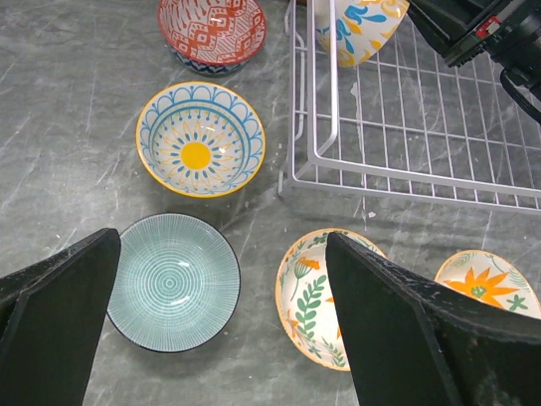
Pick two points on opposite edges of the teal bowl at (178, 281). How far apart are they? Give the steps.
Actual size ≈ 11.0 cm
Edge pixels: (164, 351), (188, 216)
Size in pixels = √((188 - 164)² + (351 - 216)²) = 137 px
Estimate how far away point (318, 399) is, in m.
0.362
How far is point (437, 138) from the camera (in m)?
0.491
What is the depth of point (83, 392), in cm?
11.5
